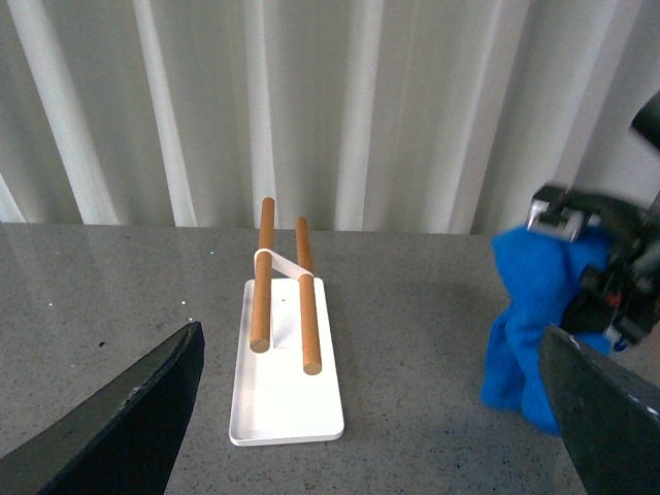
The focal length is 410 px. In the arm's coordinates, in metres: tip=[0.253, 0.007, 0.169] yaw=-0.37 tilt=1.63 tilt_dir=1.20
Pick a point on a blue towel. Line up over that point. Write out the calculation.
Blue towel: pixel (539, 265)
Spot straight below the gripper: below the image
Error right in the image ≈ 0.147 m
Error up in the image ≈ 0.179 m
Image right, in the arm's axes = (cos(yaw), sin(yaw)) = (cos(-0.37), sin(-0.37)) = (0.932, -0.362)
Image up, in the arm's axes = (-sin(yaw), cos(yaw)) = (0.362, 0.932)
Move = error right × image right + error up × image up = 0.147 × (0.932, -0.362) + 0.179 × (0.362, 0.932) = (0.202, 0.114) m
New position = tip + move = (0.253, 0.007) + (0.202, 0.114) = (0.455, 0.121) m
Distance to move = √(0.202² + 0.114²) = 0.232 m
Lined up before the move (within 0.02 m)? 0.232 ≥ 0.02, so no
